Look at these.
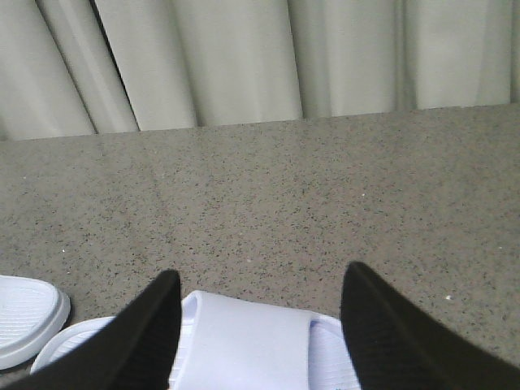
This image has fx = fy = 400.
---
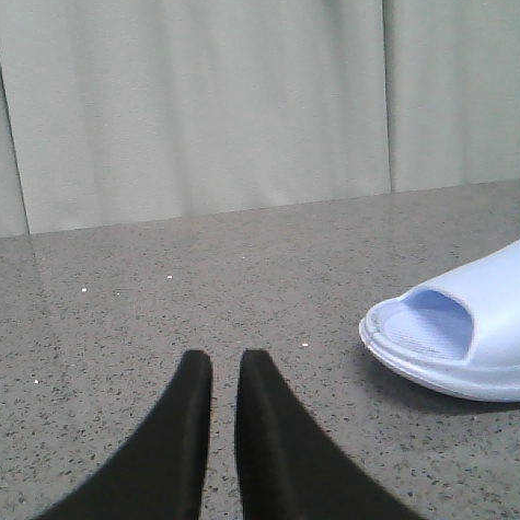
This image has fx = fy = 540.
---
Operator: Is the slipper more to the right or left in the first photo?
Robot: left
